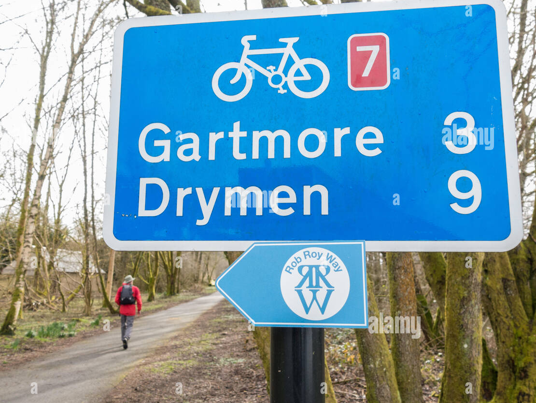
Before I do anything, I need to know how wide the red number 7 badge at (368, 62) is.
Looks like 60 mm.
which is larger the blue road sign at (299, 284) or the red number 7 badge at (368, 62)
my pick is the blue road sign
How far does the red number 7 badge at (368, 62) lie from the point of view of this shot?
643 mm or so.
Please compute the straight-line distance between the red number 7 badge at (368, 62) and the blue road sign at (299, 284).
They're about 341 mm apart.
